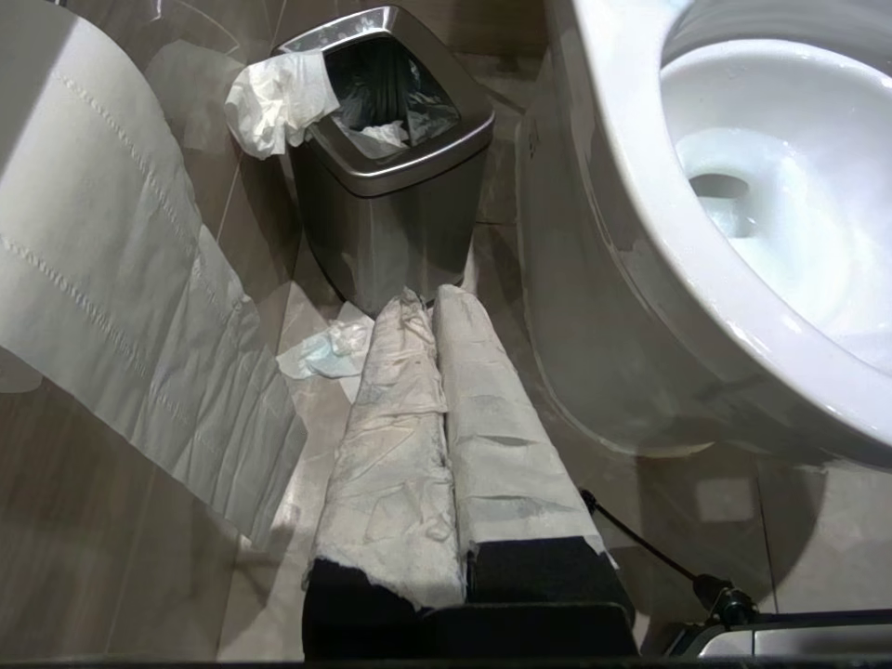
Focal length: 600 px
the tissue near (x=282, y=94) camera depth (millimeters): 585
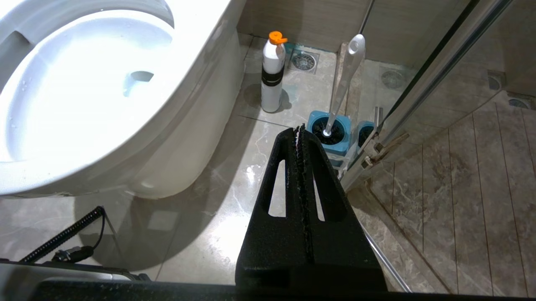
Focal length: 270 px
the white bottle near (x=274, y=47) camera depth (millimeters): 648
